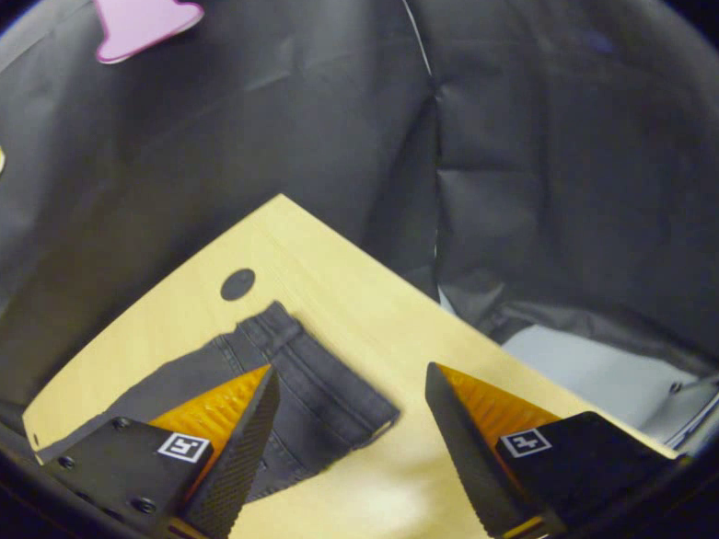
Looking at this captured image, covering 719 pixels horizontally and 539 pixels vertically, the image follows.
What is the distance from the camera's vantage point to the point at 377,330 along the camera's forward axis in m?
0.257

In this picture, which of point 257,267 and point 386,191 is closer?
point 257,267

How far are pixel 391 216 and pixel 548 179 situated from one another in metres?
0.427

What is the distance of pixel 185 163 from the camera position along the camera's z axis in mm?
389

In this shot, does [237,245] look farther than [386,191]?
No

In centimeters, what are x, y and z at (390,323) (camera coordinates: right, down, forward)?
(2.8, 5.4, 25.8)

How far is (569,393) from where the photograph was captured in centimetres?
16.2

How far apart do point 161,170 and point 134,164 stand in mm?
49

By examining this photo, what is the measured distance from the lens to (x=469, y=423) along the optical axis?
0.088 m

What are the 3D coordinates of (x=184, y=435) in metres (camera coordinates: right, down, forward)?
(-0.053, 0.060, 0.067)

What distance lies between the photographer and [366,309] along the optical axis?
276mm

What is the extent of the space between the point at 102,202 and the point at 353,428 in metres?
0.482

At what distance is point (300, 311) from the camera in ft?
0.964

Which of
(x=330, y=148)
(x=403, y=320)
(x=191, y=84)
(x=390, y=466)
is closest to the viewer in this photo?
(x=390, y=466)

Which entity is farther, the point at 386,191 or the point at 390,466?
the point at 386,191

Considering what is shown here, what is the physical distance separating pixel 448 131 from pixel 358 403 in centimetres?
70.5

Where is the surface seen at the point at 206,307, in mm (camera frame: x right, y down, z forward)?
(-188, 56, 333)

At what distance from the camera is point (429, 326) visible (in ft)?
0.803

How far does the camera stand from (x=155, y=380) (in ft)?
0.872

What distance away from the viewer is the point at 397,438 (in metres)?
0.192

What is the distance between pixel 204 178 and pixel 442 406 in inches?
19.16

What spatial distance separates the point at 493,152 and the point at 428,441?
0.714 meters

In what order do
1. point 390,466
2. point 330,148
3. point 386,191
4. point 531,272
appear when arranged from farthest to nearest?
point 531,272 > point 386,191 > point 330,148 > point 390,466
